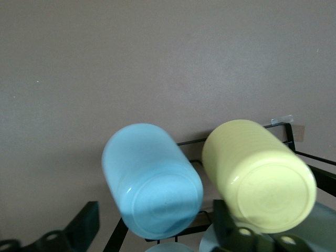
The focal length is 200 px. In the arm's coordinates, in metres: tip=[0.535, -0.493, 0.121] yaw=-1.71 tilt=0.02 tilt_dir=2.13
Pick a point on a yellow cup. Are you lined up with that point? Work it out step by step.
Yellow cup: at (259, 176)
Where the gripper would land: (156, 205)
Offset right in the picture ≈ 0.068 m
Offset up in the picture ≈ 0.035 m
Picture right, in the arm's axes = (cos(yaw), sin(yaw)) = (cos(-1.71), sin(-1.71)) = (-0.139, -0.990)
Picture up, in the arm's axes = (-sin(yaw), cos(yaw)) = (0.990, -0.139)
Move = offset right × picture right + offset up × picture up = 0.068 × (-0.139, -0.990) + 0.035 × (0.990, -0.139) = (0.025, -0.072) m
Goal = tip + move = (0.535, -0.493) + (0.025, -0.072) = (0.560, -0.565) m
Length of the move = √(0.025² + (-0.072)²) = 0.076 m
Lined up (within 0.02 m)? 0.076 ≥ 0.02, so no
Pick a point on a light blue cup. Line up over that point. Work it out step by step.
Light blue cup: at (152, 183)
Where the gripper would land: (156, 205)
Offset right in the picture ≈ 0.000 m
Offset up in the picture ≈ 0.030 m
Picture right, in the arm's axes = (cos(yaw), sin(yaw)) = (cos(-1.71), sin(-1.71)) = (-0.139, -0.990)
Picture up, in the arm's axes = (-sin(yaw), cos(yaw)) = (0.990, -0.139)
Move = offset right × picture right + offset up × picture up = 0.000 × (-0.139, -0.990) + 0.030 × (0.990, -0.139) = (0.030, -0.004) m
Goal = tip + move = (0.535, -0.493) + (0.030, -0.004) = (0.565, -0.497) m
Length of the move = √(0.030² + (-0.004)²) = 0.030 m
Lined up already (within 0.02 m)? 0.030 ≥ 0.02, so no
